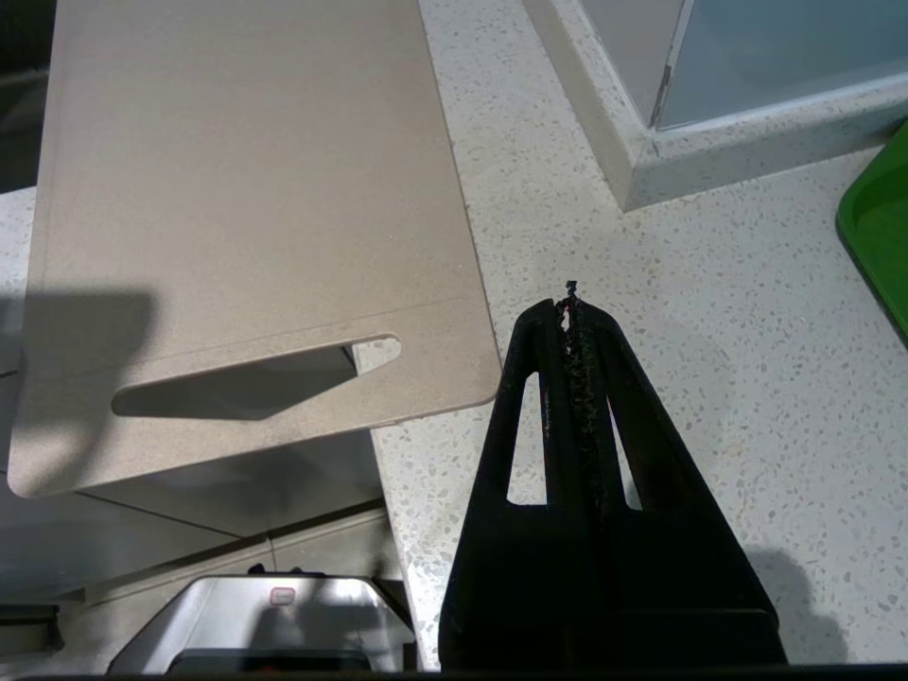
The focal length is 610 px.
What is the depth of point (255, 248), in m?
0.34
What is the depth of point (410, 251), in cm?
34.1
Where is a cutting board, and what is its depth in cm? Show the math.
Location: (253, 233)
Edges: (31, 253), (453, 166)
Apparent size = √((453 - 31)² + (253 - 166)²) = 431 px
True size ≈ 24.6 cm
Depth = focal length × true size / apparent size = 610 × 24.6 / 431 = 34.8 cm
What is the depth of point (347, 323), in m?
0.32
